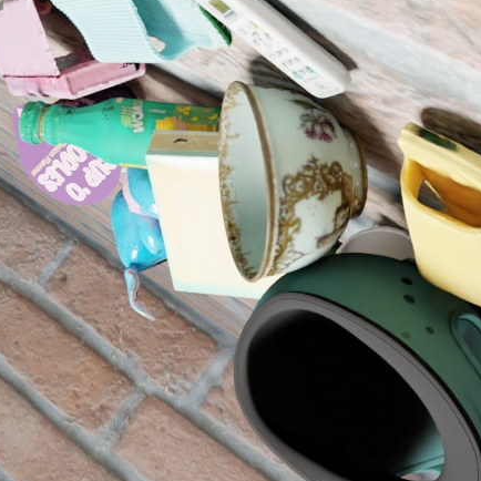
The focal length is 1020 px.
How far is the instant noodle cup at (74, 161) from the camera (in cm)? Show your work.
Edges: (92, 95), (92, 205)
Physical size ≈ 12.3 cm
Apparent size = 205 − 95 = 110 px
Depth = focal length × physical size / apparent size = 1020 × 12.3 / 110 = 114.1 cm
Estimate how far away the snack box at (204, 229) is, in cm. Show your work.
Edges: (161, 131), (234, 297)
Physical size ≈ 17.3 cm
Apparent size = √((234 − 161)² + (297 − 131)²) = 181 px
Depth = focal length × physical size / apparent size = 1020 × 17.3 / 181 = 97.5 cm
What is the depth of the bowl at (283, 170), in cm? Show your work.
Edges: (259, 85), (259, 281)
Physical size ≈ 15.5 cm
Apparent size = 281 − 85 = 196 px
Depth = focal length × physical size / apparent size = 1020 × 15.5 / 196 = 80.7 cm
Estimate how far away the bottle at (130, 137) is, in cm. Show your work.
Edges: (18, 111), (216, 132)
Physical size ≈ 19.8 cm
Apparent size = √((216 − 18)² + (132 − 111)²) = 199 px
Depth = focal length × physical size / apparent size = 1020 × 19.8 / 199 = 101.5 cm
